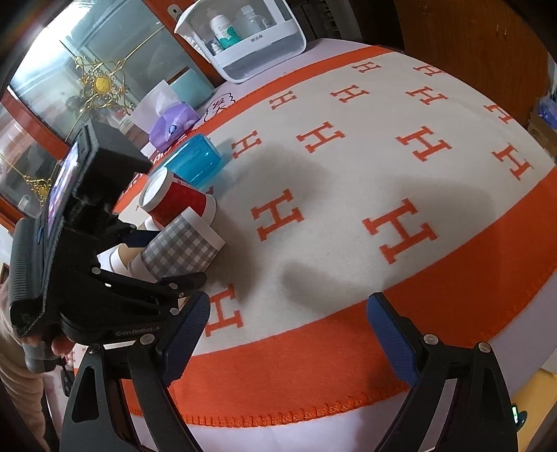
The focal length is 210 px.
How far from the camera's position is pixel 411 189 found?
0.527 feet

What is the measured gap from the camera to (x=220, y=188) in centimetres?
26.6

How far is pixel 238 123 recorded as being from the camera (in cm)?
33.3

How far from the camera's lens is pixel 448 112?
0.567 feet

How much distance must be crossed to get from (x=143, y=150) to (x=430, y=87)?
83.7 cm

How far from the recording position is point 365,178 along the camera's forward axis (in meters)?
0.184

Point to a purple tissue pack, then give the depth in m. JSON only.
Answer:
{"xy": [174, 123], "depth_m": 0.416}

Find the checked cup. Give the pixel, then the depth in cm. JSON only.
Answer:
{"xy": [181, 249], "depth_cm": 17.2}

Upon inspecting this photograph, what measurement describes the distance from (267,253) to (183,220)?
3.26 inches

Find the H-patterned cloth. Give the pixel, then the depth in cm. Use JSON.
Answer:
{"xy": [383, 167], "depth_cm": 18.1}

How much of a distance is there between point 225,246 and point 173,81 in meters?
0.548

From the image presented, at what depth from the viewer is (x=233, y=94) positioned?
0.441 m

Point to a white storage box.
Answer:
(251, 38)

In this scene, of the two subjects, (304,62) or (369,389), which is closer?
(369,389)

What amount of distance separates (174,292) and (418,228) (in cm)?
19.3

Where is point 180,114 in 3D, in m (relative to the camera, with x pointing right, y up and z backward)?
(-0.264, 0.305, -0.409)

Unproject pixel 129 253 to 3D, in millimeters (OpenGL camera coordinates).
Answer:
(-186, -17, -200)

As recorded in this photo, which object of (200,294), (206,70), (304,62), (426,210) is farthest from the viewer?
(206,70)

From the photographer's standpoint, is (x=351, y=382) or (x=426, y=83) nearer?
(x=351, y=382)

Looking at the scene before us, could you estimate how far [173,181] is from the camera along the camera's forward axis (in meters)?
0.197

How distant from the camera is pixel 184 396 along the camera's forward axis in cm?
16.0
